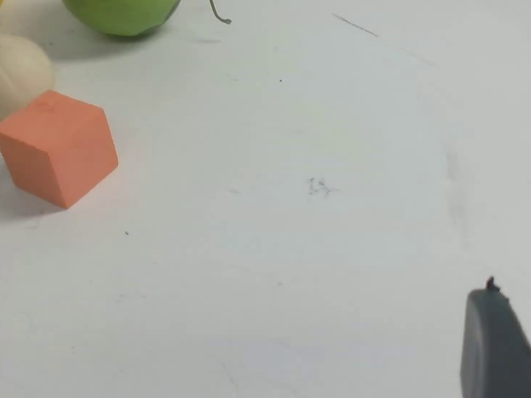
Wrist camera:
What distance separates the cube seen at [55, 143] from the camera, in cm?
approximately 28.1 cm
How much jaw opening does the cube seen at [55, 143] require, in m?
approximately 0.053 m
